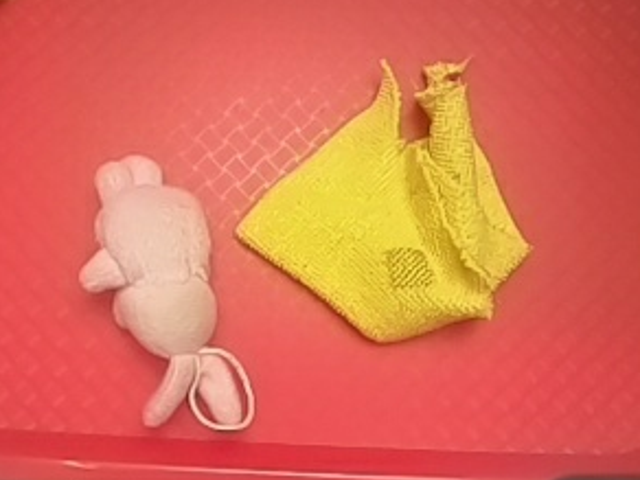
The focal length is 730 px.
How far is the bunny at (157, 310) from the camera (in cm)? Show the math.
Actual size ≈ 10.4 cm
Opposite edges: (120, 157), (181, 407)
Size in the image = √((181 - 120)² + (407 - 157)²) = 257 px
Depth = focal length · actual size / size in the image = 730 · 10.4 / 257 = 29.5 cm
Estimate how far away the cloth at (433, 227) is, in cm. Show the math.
Actual size ≈ 9.1 cm
Opposite edges: (333, 136), (499, 286)
Size in the image = √((499 - 333)² + (286 - 136)²) = 224 px
Depth = focal length · actual size / size in the image = 730 · 9.1 / 224 = 29.7 cm
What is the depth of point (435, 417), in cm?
29.7
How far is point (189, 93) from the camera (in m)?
0.311
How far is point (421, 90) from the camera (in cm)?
30.8
